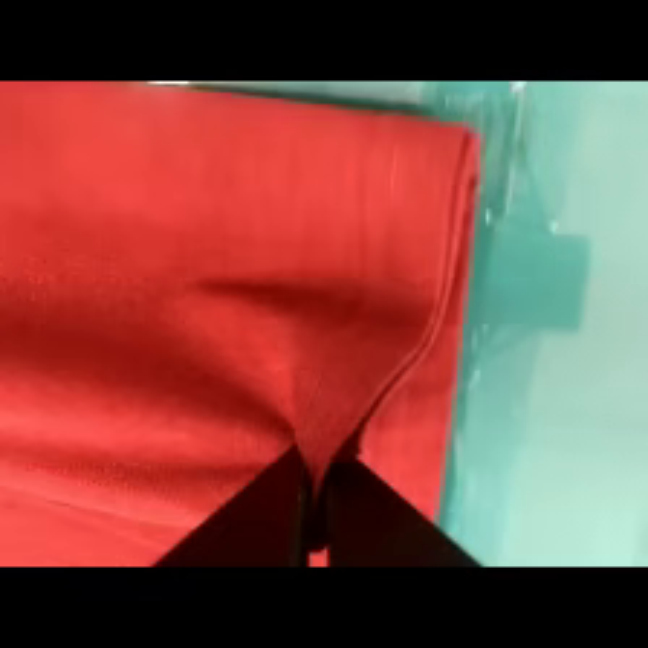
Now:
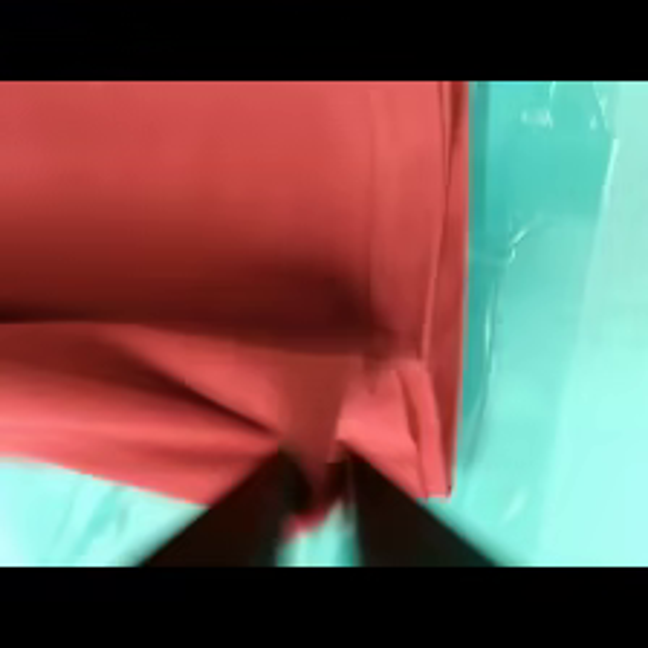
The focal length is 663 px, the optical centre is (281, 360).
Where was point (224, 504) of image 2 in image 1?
on the gripper
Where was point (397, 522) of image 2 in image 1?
on the gripper
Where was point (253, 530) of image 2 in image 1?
on the gripper
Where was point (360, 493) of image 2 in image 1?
on the gripper
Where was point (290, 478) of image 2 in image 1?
on the gripper
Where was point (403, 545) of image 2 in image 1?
on the gripper
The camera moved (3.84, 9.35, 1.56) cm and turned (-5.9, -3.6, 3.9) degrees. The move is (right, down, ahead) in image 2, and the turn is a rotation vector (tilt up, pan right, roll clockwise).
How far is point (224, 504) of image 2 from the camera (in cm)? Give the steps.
Same point in image 1: it moves with the camera, so can't triangulate
Depth ≈ 12.8 cm
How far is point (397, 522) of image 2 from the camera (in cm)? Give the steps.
Same point in image 1: it moves with the camera, so can't triangulate
Depth ≈ 11.9 cm
